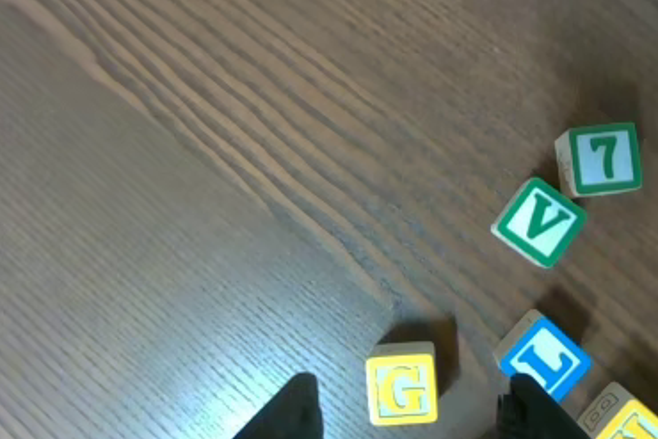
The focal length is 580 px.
Suppose the planner mirrors the frame horizontally. Which side, left or right, holds the green-lettered cube at 541,219? left
Is a rightward move in the image the correct choice for getting from the yellow-faced cube at 399,363 to the green-lettered cube at 541,219? yes
Pushing a blind up over this picture from the bottom, which disappears first: the yellow-faced cube at 399,363 or the green-lettered cube at 541,219? the yellow-faced cube
To crop the green-lettered cube at 541,219 out of the photo while keeping the yellow-faced cube at 399,363, which edge should you trim from: top or bottom? top
